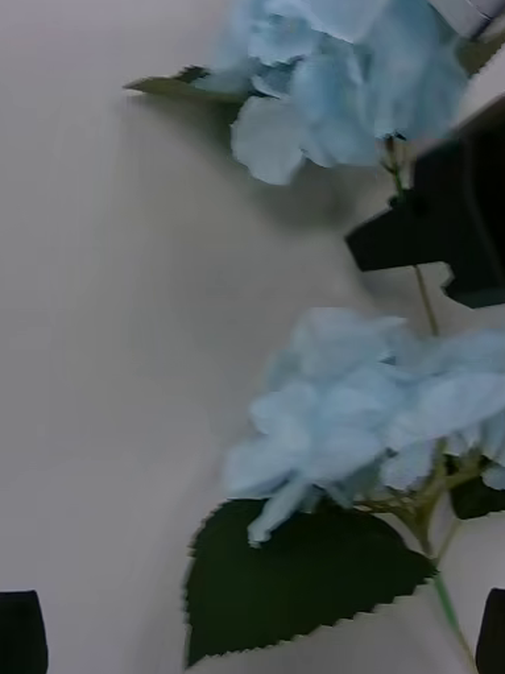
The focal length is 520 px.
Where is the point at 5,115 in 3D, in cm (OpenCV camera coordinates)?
(-11.3, -10.2, 24.1)

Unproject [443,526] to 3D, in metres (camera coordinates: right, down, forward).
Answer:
(0.100, 0.100, 0.266)

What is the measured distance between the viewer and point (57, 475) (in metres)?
0.211

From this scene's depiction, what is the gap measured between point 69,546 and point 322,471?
10.7 cm

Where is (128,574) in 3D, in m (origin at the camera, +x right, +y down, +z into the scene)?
(-0.051, 0.098, 0.211)

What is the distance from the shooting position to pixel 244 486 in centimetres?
20.4

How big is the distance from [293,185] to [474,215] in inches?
5.00

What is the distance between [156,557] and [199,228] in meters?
0.154

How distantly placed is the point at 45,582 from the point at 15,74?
0.227 metres

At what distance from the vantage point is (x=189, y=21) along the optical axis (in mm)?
289

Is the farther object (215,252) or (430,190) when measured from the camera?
(215,252)

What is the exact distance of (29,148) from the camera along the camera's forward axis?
241mm

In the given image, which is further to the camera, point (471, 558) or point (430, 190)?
point (471, 558)

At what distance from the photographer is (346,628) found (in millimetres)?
236

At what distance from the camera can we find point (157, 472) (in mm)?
225

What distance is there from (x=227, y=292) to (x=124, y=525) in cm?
11.7

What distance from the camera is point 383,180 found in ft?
1.012

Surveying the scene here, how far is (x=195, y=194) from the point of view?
0.865 ft

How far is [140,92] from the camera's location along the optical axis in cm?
26.7

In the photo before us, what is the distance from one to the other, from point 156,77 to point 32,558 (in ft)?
0.773
